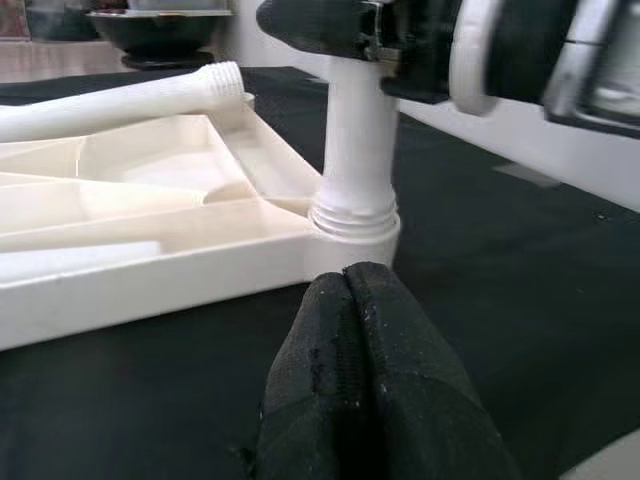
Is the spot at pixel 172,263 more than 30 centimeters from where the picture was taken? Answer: no
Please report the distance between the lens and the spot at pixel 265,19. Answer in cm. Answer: 18.8 centimeters
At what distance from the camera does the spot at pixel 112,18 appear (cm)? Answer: 101.3 centimeters
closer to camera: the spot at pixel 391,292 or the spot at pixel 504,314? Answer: the spot at pixel 391,292
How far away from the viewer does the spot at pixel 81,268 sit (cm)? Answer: 20.4 centimeters
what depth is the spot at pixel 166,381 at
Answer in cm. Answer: 18.5 centimeters
